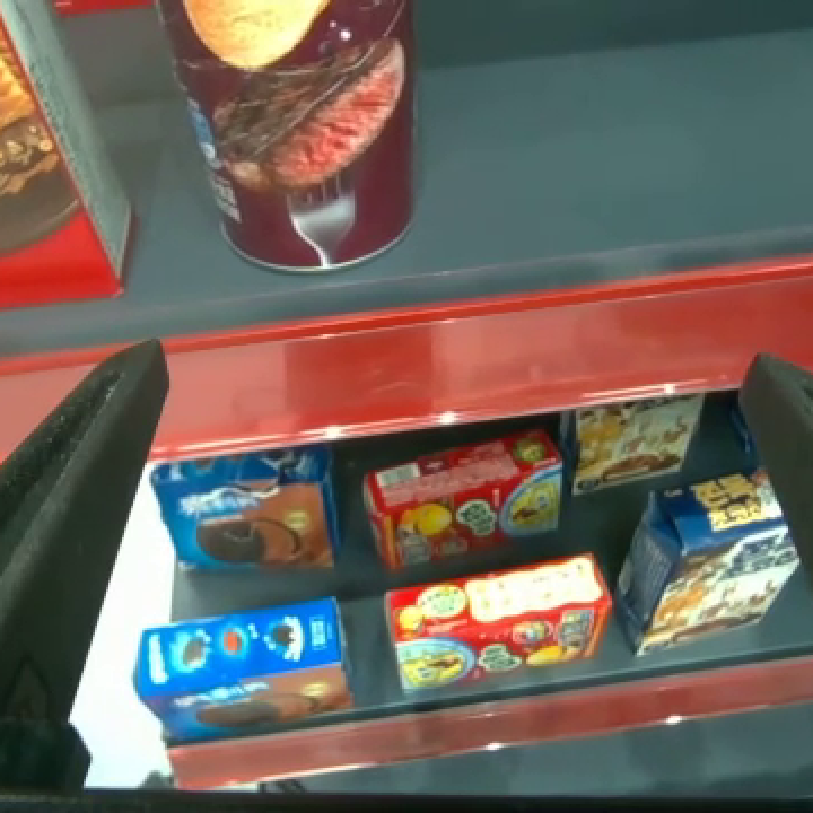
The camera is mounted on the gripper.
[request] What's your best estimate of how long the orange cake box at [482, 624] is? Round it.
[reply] 13 centimetres
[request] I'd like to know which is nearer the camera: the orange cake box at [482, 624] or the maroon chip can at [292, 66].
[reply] The maroon chip can
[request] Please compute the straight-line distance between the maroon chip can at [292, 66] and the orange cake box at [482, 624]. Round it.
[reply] 35 centimetres
